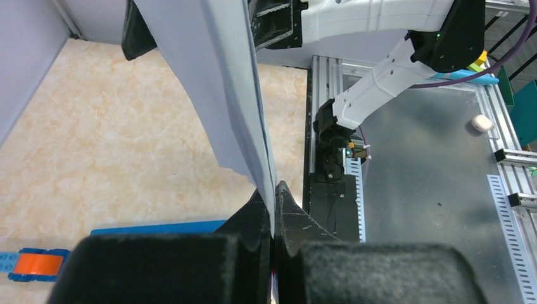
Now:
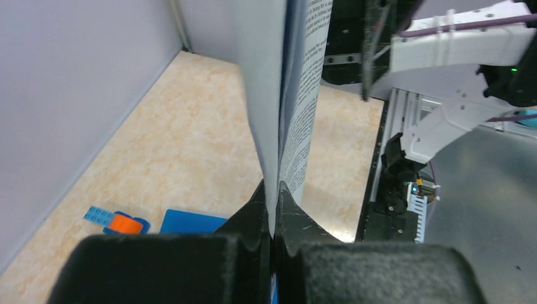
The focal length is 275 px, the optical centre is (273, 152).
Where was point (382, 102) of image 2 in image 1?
[305, 72]
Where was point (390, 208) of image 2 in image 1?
[329, 176]
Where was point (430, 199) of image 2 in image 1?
[363, 160]
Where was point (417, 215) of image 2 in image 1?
[354, 176]
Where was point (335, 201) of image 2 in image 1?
[277, 179]
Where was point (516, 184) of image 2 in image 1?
[429, 131]
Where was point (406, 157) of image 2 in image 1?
[337, 123]
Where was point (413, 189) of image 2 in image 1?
[347, 152]
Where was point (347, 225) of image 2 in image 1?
hidden
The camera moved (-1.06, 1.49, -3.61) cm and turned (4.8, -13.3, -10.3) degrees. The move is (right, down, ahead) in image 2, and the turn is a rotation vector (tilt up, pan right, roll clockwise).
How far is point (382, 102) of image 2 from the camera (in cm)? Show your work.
Same point in image 1: (305, 72)
Lens distortion: small
With the camera's turn undone = (305, 72) rotated by (-4.8, 13.3, 10.3) degrees = (384, 105)
Disparity in y = 105 - 102 = 3 px, too small to triangulate
Depth ~ 82.2 cm
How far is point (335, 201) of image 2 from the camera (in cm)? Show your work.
Same point in image 1: (277, 179)
Lens distortion: small
With the camera's turn undone = (277, 179) rotated by (-4.8, 13.3, 10.3) degrees = (335, 210)
Disparity in y = 210 - 201 = 9 px, too small to triangulate
Depth ~ 66.6 cm
